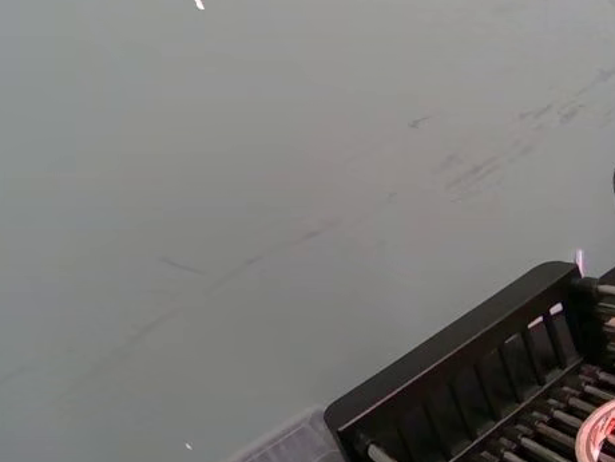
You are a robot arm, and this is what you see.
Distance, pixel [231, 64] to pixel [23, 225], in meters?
0.176 meters.

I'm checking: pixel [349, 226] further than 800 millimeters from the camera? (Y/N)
N.

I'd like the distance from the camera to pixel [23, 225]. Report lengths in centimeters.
36.0 centimeters.

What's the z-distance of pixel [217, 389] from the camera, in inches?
16.6 inches.

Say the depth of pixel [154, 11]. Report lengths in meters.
0.350 meters.

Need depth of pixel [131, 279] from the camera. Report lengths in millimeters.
386 millimeters.

